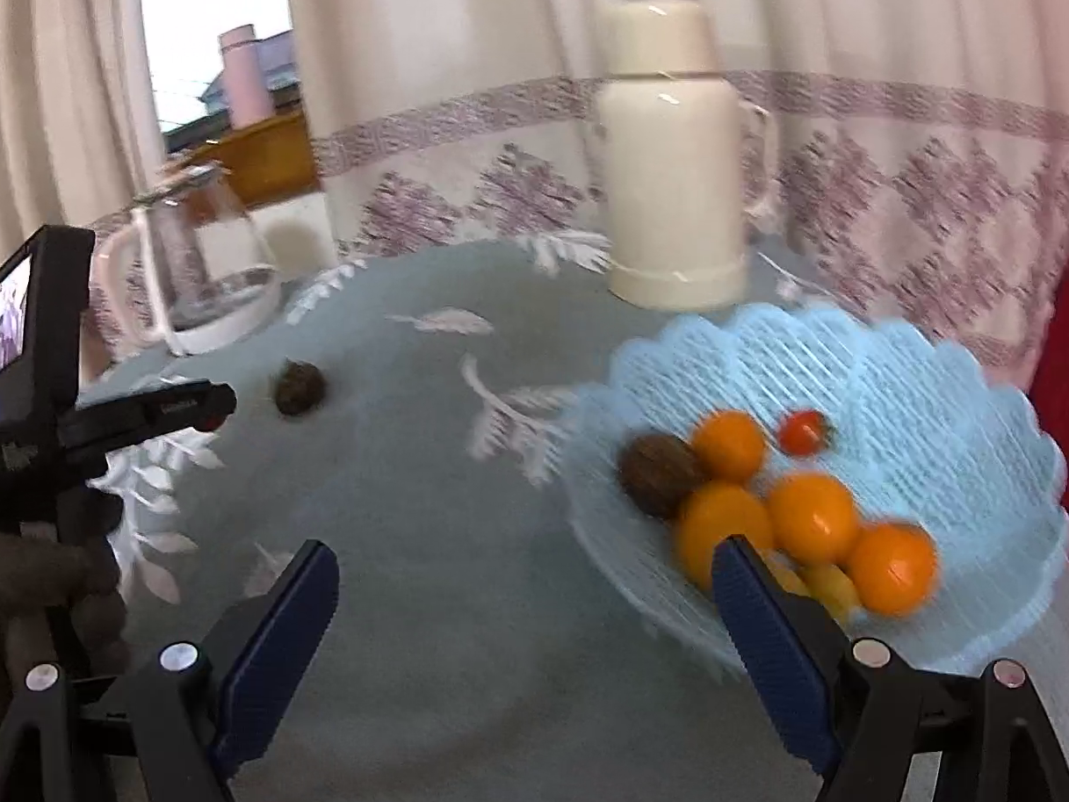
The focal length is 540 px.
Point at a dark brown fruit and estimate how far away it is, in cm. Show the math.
Position in the image: (659, 469)
Edge pixels: (631, 499), (687, 443)
Apparent size = √((687 − 631)² + (499 − 443)²) = 79 px
Physical size ≈ 3.3 cm
Distance = focal length × physical size / apparent size = 540 × 3.3 / 79 = 22.6 cm
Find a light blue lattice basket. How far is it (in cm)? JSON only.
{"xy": [951, 453], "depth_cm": 19.9}
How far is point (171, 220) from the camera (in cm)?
45.9
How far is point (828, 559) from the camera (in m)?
0.175
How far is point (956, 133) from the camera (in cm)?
48.7
